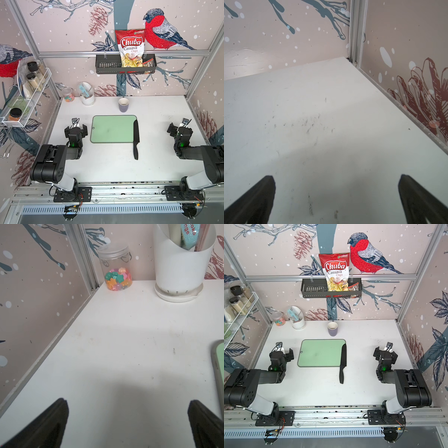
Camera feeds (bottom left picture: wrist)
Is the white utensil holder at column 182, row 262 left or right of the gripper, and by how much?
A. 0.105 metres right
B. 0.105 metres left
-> A.
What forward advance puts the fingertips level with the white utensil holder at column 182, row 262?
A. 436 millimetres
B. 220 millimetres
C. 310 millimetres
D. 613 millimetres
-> B.
